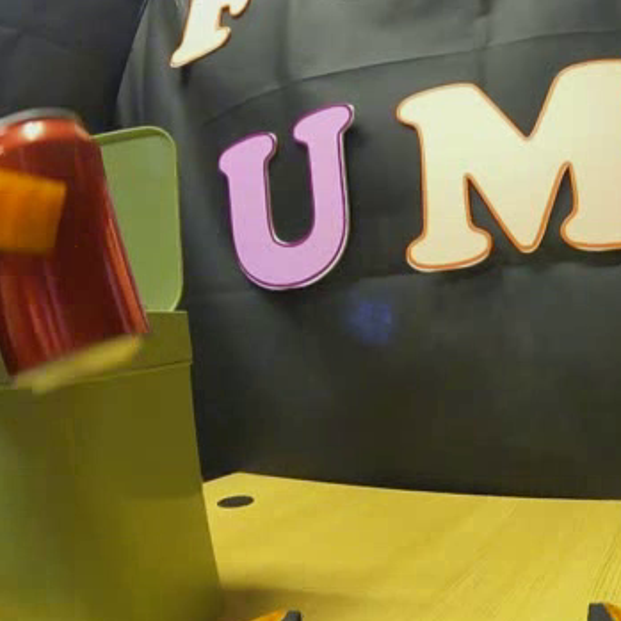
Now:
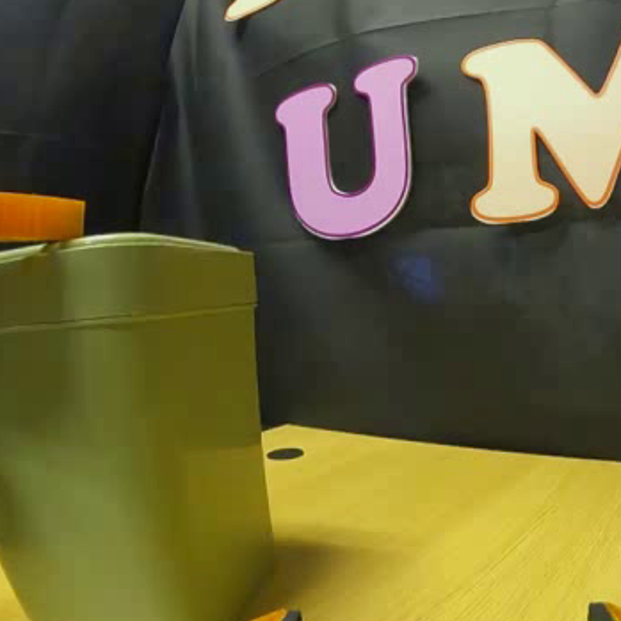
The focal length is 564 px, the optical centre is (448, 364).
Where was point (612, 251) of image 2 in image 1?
[546, 293]
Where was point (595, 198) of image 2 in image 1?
[527, 242]
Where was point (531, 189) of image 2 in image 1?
[464, 236]
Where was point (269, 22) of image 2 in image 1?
[212, 69]
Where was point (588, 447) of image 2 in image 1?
[530, 485]
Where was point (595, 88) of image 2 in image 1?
[526, 130]
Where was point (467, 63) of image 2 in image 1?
[401, 109]
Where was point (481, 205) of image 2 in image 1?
[416, 253]
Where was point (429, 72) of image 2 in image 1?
[365, 119]
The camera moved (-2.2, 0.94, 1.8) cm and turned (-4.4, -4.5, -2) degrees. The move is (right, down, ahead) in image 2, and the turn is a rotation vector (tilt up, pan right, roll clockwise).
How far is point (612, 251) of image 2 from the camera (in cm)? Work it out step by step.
Same point in image 1: (546, 293)
Lens distortion: too large to triangulate
Depth ≈ 67.6 cm
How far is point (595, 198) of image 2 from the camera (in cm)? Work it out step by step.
Same point in image 1: (527, 242)
Lens distortion: too large to triangulate
Depth ≈ 67.5 cm
